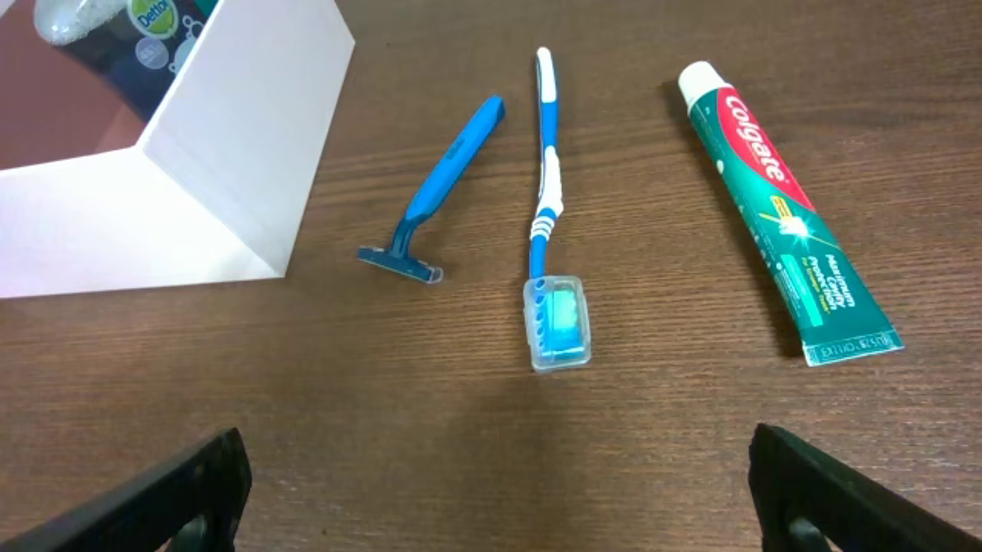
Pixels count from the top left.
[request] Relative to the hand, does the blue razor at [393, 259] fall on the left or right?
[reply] left
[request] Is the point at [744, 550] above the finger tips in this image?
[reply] no
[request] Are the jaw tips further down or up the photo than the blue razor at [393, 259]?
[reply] down
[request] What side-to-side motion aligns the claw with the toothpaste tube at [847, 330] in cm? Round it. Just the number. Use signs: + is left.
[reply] -12
